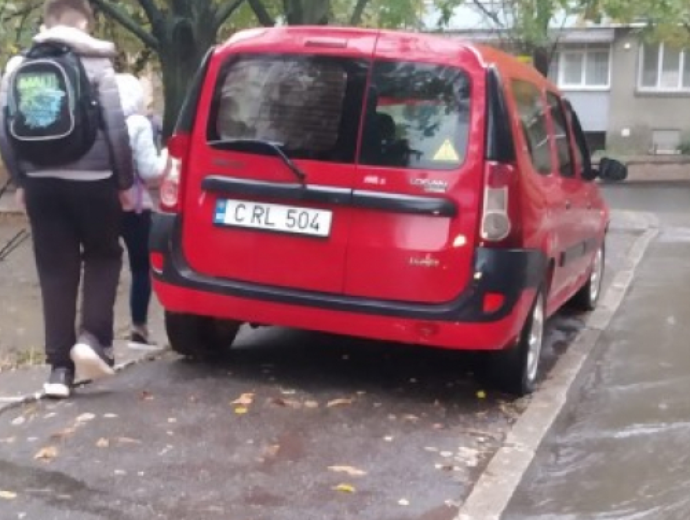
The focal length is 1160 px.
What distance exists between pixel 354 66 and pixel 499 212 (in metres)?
1.10

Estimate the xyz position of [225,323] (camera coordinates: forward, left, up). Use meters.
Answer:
(7.09, 0.74, -0.39)

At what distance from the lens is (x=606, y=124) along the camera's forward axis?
141 feet

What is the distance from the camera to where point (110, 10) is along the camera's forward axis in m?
10.9

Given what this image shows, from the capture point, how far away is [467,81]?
19.9 feet

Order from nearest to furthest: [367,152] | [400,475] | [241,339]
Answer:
[400,475]
[367,152]
[241,339]

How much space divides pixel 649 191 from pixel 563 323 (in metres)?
20.3

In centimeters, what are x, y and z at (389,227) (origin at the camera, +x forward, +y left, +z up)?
(603, -23, 17)

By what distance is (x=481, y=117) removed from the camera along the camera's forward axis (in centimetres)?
601

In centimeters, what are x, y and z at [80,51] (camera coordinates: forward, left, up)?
(560, 129, 102)

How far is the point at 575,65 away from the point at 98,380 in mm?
39854

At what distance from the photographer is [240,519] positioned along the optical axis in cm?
443

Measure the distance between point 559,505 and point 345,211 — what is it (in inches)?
74.3

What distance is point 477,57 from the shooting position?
20.3ft

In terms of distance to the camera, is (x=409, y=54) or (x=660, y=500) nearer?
(x=660, y=500)

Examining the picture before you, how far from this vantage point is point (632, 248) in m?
14.3

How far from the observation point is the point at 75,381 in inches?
243

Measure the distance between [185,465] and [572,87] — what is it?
134 feet

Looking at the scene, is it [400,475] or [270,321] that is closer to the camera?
[400,475]

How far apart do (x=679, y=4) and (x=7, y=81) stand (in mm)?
8113

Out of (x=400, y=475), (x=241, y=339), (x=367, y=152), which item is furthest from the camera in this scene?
(x=241, y=339)

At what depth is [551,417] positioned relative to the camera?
6.17 m
